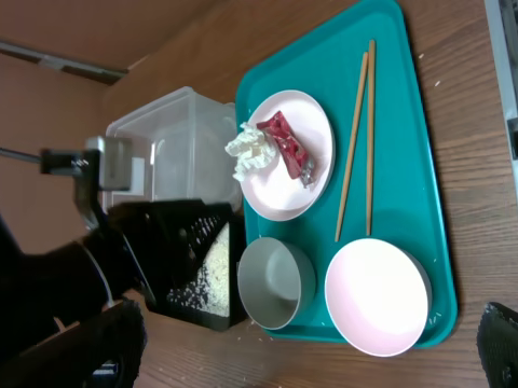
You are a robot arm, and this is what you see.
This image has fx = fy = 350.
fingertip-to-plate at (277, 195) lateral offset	left by 5.0 cm
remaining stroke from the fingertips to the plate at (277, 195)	39.6 cm
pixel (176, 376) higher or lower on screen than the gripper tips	lower
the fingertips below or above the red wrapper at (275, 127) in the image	below
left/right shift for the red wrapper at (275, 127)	left by 5.3 cm
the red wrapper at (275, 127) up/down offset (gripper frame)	down by 5.5 cm
